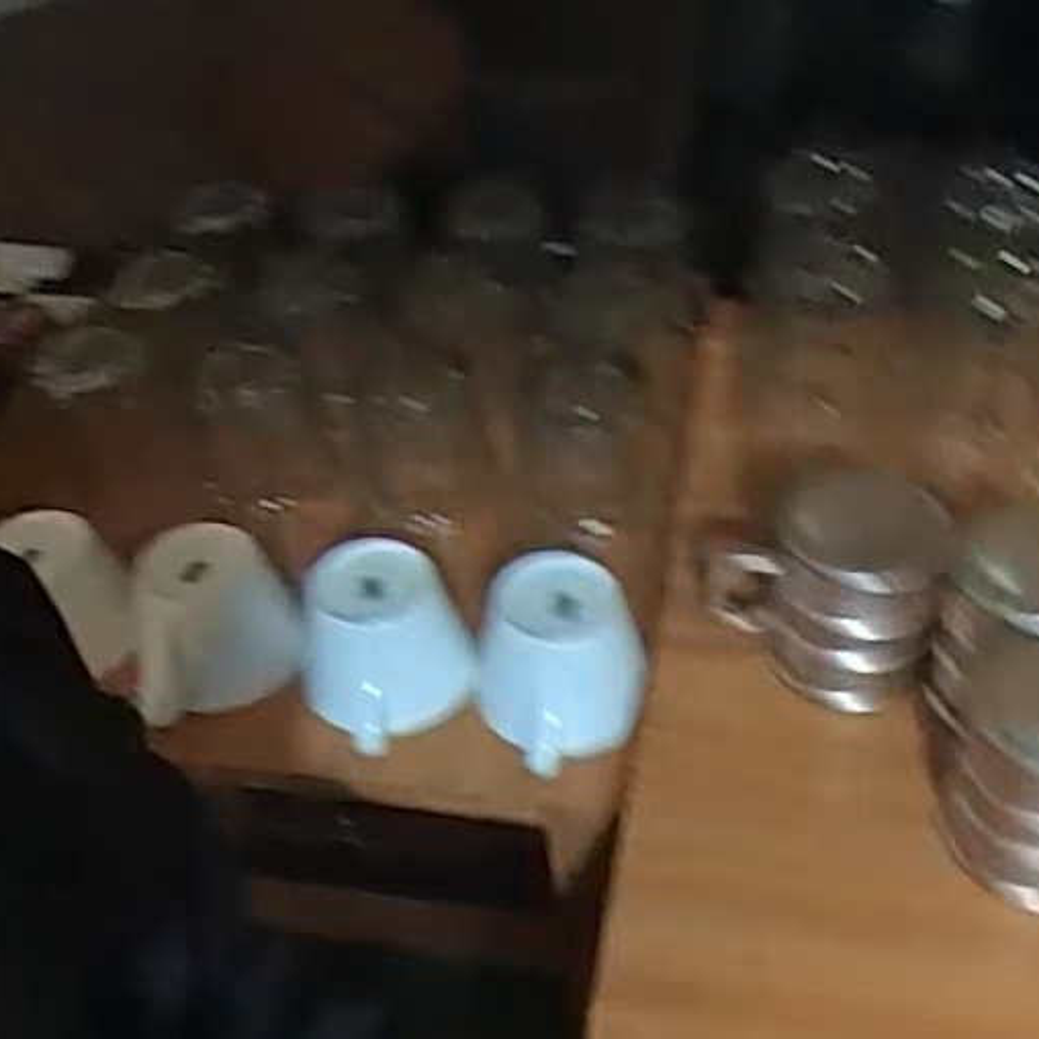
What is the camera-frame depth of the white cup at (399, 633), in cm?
63.5
